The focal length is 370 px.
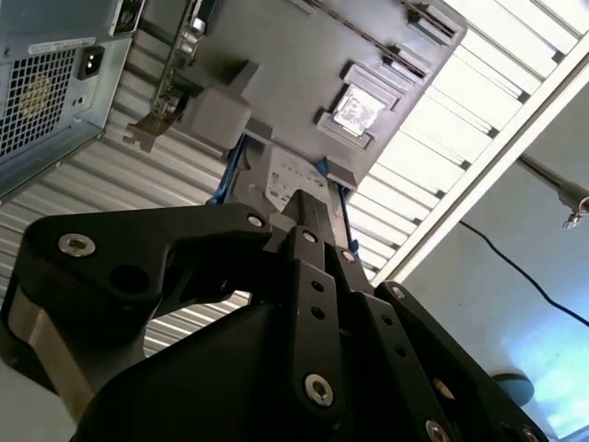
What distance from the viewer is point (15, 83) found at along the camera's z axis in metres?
0.21

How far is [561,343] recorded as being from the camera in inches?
67.50

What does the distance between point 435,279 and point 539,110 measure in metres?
1.25

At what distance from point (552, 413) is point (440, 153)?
2426 millimetres

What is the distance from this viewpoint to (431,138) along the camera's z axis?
1.190 feet

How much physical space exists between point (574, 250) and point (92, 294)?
1.77 meters

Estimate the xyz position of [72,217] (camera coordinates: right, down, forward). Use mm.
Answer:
(-47, -1, 76)

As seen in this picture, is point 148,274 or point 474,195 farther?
point 474,195

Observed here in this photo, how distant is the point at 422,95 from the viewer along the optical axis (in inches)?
13.19

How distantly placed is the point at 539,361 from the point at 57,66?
2.22 metres

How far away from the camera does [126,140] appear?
0.23 meters

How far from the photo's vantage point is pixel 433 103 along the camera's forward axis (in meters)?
0.34

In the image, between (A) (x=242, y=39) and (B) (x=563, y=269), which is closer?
(A) (x=242, y=39)

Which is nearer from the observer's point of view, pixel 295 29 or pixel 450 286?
pixel 295 29

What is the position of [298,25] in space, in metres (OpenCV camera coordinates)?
(0.004, -0.163, 0.302)

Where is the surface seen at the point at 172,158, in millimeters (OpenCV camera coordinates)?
(-125, -63, 374)

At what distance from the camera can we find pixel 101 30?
24.8cm

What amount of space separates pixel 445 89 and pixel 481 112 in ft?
0.15

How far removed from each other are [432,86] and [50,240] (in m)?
0.34

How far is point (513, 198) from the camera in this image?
1.30 meters

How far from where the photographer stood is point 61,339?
0.212 feet

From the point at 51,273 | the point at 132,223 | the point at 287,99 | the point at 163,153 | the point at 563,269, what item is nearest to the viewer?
the point at 51,273

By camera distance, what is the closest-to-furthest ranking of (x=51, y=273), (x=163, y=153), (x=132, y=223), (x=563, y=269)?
(x=51, y=273) → (x=132, y=223) → (x=163, y=153) → (x=563, y=269)
